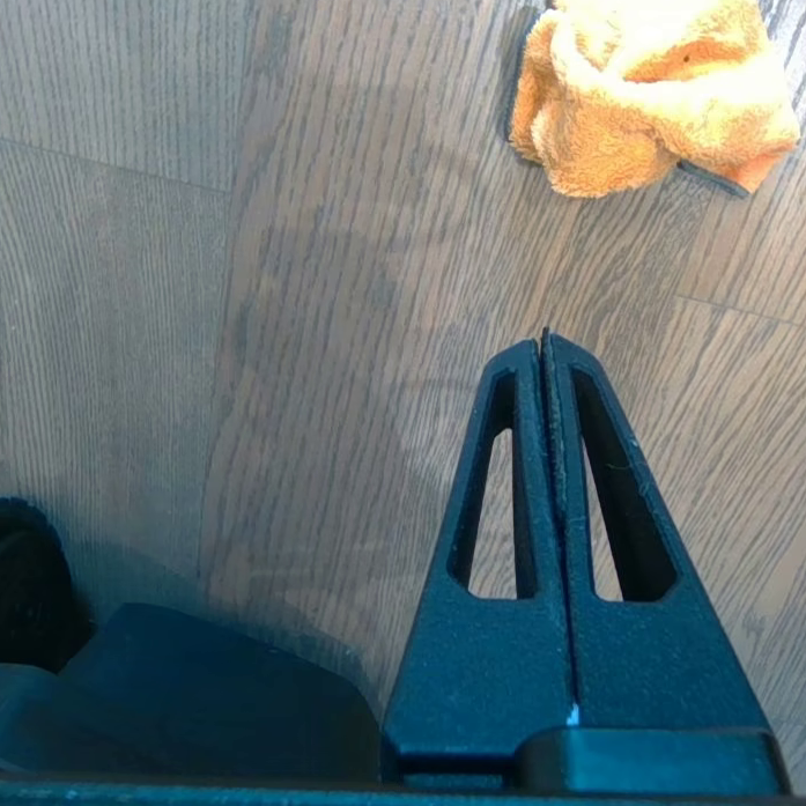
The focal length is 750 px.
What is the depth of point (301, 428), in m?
0.46
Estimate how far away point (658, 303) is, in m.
0.43
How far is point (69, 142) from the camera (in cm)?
39.1
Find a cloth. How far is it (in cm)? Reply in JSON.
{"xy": [655, 90], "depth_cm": 30.3}
